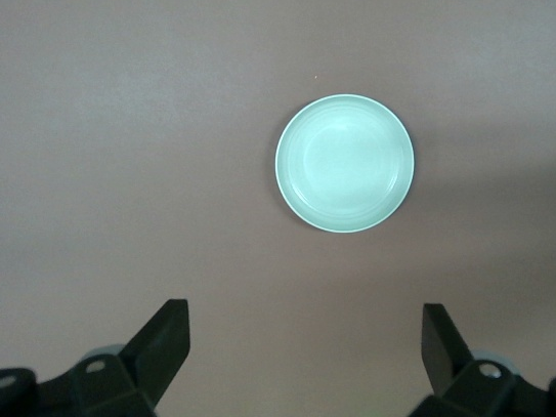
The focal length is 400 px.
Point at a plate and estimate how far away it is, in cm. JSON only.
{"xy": [344, 156], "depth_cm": 53.4}
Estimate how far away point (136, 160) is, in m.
0.54
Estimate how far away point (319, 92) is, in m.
0.52
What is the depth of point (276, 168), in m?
0.53
